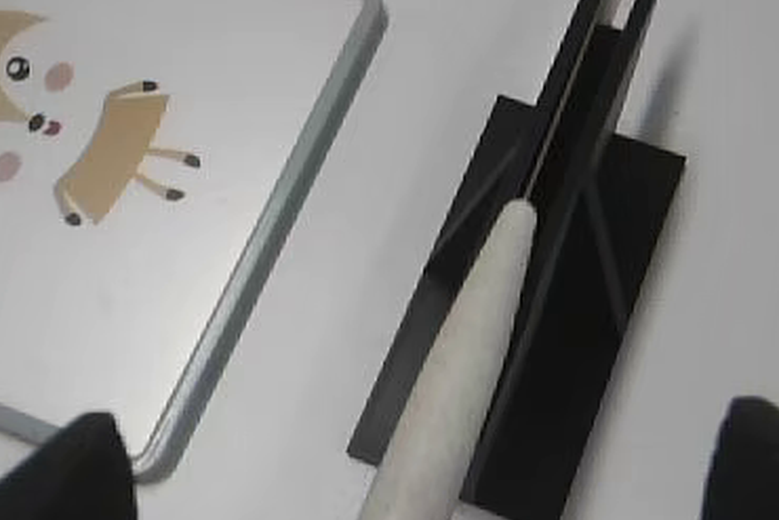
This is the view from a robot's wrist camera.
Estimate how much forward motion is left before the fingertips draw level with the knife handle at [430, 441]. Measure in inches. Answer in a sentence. Along where the gripper points, the separation between its tips and the knife handle at [430, 441] is 3.5 inches.
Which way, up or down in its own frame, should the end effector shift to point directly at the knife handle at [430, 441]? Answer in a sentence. In the end effector's frame, the vertical direction toward the knife handle at [430, 441] is down.
